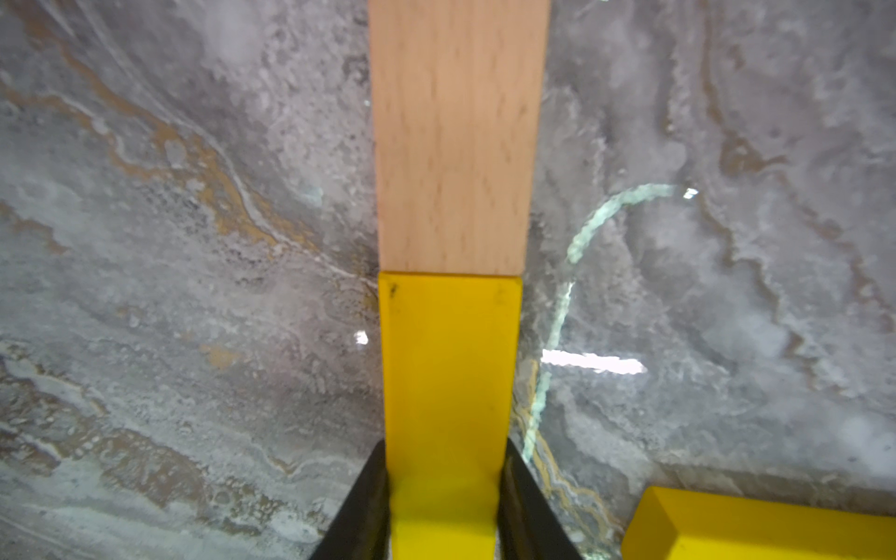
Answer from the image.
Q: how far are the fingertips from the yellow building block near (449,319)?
5.1 centimeters
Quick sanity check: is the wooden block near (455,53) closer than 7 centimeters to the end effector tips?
No
